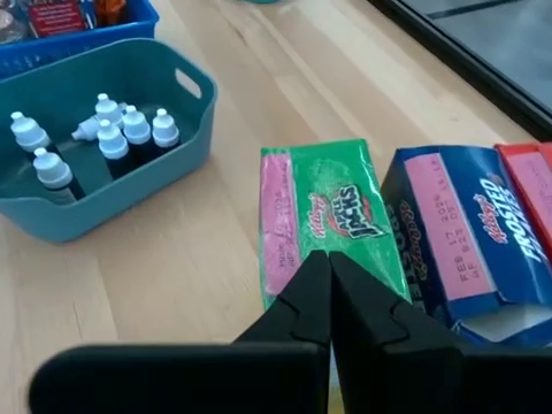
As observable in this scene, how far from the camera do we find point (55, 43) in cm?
28.7

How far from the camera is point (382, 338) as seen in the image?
6.0cm

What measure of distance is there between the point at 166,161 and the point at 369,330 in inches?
8.43

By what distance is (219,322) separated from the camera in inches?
8.83

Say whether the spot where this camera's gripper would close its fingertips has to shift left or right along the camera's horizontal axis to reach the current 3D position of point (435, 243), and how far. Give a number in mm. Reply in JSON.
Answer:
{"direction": "right", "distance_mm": 33}

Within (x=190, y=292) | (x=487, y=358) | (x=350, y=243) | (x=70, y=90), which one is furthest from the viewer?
(x=70, y=90)

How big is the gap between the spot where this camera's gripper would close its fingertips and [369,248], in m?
0.014

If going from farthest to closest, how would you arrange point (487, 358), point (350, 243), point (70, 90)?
point (70, 90)
point (350, 243)
point (487, 358)

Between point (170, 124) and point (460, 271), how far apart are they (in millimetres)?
210

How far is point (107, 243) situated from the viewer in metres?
0.252

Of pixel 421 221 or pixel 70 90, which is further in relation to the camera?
pixel 70 90

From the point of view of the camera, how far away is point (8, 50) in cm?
27.7

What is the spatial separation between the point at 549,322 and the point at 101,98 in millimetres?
275

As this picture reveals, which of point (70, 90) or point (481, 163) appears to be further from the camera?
point (70, 90)

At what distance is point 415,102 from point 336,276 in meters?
0.322

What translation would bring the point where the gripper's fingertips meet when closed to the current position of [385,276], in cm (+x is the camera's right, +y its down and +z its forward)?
(1.6, 0.2, 0.0)

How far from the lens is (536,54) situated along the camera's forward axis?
2024 mm

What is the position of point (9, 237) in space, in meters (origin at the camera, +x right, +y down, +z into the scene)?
(-0.172, 0.020, 0.250)

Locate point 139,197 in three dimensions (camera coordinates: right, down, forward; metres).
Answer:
(-0.092, -0.007, 0.259)

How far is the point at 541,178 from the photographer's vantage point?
0.437 ft

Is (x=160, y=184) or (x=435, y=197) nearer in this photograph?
(x=435, y=197)

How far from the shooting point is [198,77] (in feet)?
0.890

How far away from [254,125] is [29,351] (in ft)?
0.729

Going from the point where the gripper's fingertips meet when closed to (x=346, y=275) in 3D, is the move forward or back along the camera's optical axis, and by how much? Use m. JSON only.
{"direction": "back", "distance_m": 0.022}

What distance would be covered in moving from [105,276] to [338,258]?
188mm

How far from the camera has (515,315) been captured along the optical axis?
0.344 feet

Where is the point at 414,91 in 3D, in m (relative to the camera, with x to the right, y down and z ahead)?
(0.140, -0.117, 0.369)
